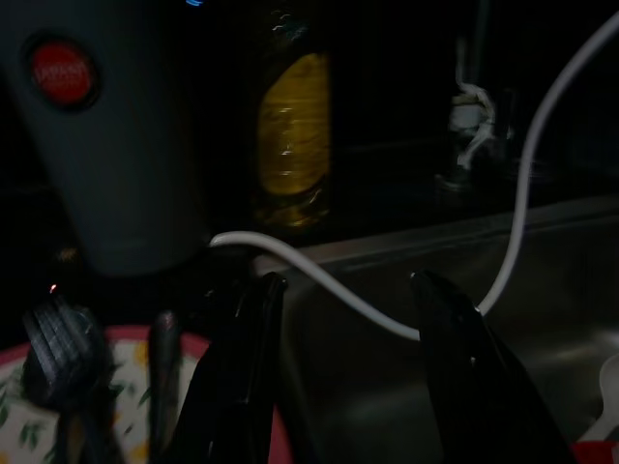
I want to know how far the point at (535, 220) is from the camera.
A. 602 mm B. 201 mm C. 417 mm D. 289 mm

C. 417 mm

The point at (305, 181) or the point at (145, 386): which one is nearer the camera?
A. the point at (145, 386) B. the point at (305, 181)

A. the point at (145, 386)

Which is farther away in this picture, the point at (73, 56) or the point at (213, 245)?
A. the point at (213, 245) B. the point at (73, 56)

A. the point at (213, 245)

